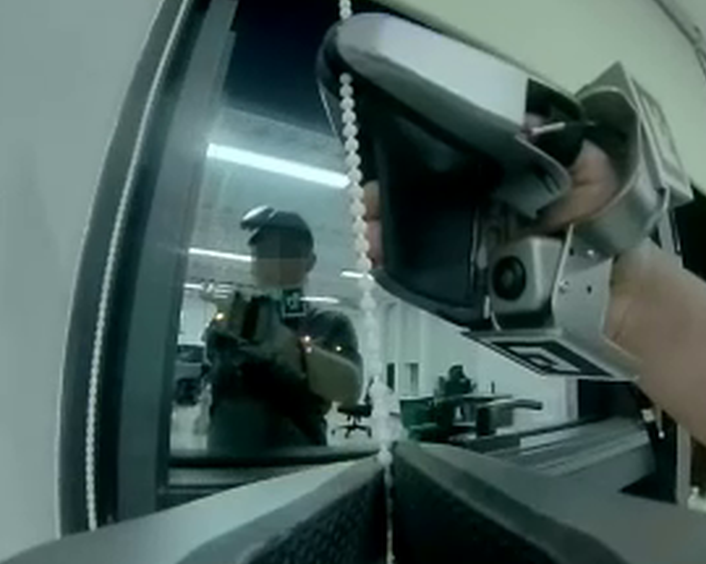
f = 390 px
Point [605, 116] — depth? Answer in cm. 15.7 cm
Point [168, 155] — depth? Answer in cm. 32.7 cm
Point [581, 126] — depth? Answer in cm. 15.4 cm
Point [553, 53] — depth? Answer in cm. 49.9 cm
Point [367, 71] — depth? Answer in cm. 13.6 cm
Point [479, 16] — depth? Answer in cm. 43.4 cm
